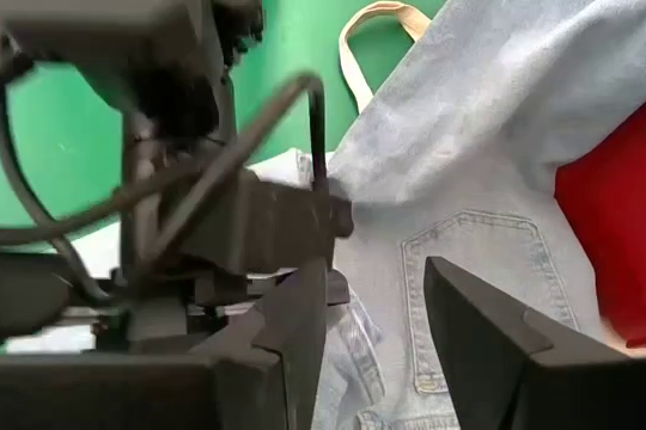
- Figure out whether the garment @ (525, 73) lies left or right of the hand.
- right
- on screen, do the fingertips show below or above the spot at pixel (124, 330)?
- above
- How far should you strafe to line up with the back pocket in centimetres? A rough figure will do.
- right: 14 cm
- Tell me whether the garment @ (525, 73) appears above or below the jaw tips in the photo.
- above
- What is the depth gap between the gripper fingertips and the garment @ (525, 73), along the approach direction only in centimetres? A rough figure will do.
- about 22 cm
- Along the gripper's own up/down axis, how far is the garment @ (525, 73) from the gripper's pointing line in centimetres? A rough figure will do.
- up: 5 cm
